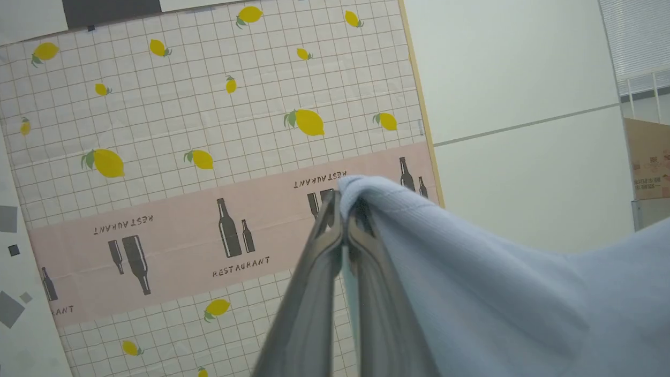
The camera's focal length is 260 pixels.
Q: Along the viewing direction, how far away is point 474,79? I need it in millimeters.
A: 1049 mm.
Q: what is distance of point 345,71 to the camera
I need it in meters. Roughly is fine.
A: 0.79 m.
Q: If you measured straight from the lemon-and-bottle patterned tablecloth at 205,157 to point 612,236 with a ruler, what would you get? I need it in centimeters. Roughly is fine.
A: 179 cm.
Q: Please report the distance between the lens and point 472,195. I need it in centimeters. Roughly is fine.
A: 107 cm.
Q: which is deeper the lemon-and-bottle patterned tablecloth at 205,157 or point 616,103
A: Point 616,103.
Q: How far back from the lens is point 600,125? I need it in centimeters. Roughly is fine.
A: 116 cm.
